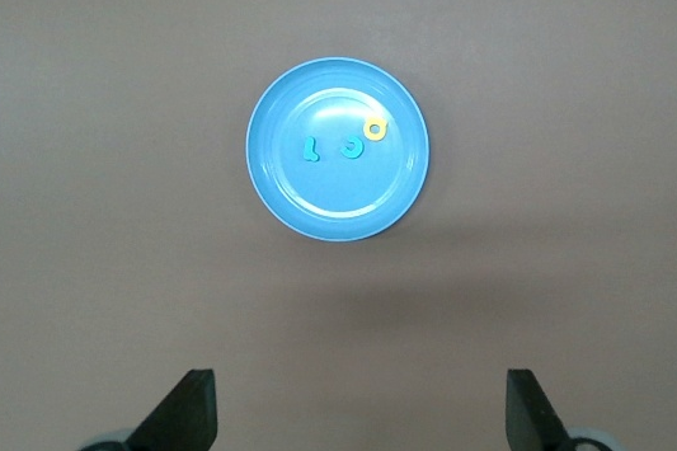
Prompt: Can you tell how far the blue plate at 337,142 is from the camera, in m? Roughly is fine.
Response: About 0.55m.

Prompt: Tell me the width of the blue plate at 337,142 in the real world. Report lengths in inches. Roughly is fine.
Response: About 8in.

